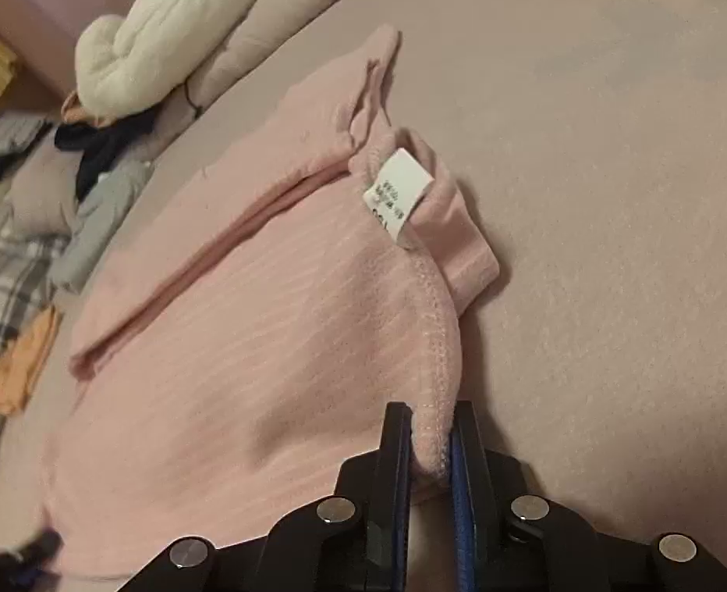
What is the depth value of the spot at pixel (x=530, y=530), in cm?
6.7
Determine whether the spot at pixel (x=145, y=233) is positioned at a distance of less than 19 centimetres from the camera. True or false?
False.
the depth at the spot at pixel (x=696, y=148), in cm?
10.6
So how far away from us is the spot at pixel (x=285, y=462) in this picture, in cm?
14.7
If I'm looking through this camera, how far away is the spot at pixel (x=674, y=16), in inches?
5.4
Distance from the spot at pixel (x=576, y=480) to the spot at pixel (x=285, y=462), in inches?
3.6
